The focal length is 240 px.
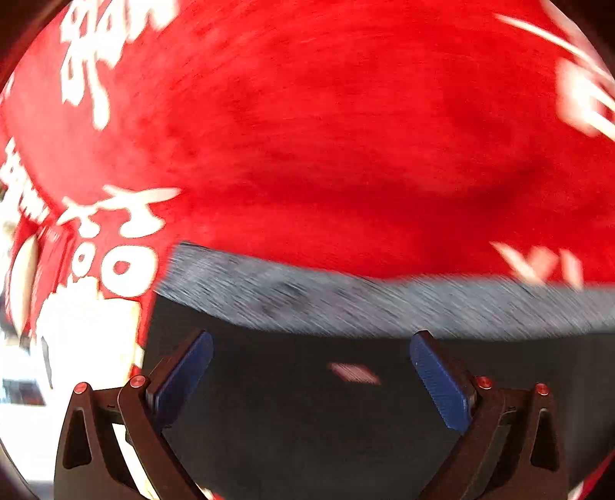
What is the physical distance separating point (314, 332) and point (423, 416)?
9.2cm

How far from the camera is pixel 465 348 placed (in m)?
0.12

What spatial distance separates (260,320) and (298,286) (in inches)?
1.36

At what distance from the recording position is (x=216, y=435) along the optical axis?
12.5 centimetres

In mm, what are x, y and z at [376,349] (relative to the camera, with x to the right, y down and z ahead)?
(43, 56, 137)

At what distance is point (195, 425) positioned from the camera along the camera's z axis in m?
0.13

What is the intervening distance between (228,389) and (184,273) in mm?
103

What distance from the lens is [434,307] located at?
140mm

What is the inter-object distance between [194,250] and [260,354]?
0.11 meters

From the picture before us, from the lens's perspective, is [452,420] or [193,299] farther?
[193,299]

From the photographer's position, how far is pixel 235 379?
0.464 feet

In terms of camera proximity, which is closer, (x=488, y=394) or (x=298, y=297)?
(x=488, y=394)

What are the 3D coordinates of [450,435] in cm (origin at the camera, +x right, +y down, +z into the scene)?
(9.4, 11.6, 10.2)

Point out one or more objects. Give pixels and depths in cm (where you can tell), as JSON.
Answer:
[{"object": "red blanket", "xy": [327, 135]}, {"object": "pants", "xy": [308, 404], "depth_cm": 12.6}, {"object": "waistband", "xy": [346, 300]}]

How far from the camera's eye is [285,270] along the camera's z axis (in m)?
0.17

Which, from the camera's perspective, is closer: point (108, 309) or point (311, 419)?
point (311, 419)

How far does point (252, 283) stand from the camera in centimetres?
16.9

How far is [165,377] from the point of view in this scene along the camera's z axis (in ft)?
0.23
